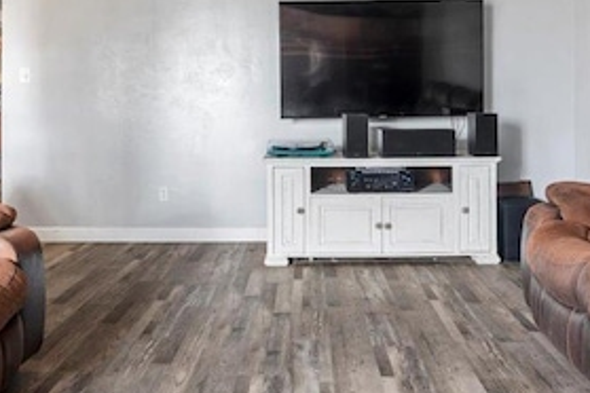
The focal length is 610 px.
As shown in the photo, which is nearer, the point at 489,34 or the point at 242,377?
the point at 242,377

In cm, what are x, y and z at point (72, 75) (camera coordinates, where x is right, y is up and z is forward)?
(-165, 92, 447)

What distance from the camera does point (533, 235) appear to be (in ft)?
8.61

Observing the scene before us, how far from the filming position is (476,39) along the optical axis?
412 centimetres

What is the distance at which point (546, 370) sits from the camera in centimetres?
244

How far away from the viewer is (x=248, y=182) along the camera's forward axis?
177 inches

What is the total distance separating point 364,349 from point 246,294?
94 cm

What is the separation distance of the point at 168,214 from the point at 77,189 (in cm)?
71

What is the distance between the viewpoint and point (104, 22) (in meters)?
4.39

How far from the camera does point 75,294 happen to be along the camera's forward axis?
343cm

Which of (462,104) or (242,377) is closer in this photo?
(242,377)

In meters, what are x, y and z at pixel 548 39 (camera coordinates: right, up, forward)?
(1.85, 1.15, 4.29)

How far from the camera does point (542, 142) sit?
4.41m

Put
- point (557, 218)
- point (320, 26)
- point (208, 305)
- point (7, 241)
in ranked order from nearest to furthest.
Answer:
point (7, 241), point (557, 218), point (208, 305), point (320, 26)

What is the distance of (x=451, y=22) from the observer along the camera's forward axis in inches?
162

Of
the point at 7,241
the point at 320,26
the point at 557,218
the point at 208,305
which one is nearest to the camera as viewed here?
the point at 7,241

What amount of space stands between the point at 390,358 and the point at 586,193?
1133mm

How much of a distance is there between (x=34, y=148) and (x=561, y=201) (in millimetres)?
3638

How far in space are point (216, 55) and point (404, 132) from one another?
149cm

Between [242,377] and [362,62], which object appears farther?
[362,62]

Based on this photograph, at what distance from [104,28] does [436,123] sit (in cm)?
255

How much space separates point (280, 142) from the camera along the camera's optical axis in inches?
174

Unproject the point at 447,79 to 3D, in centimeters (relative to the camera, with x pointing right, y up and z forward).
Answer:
(106, 83, 418)
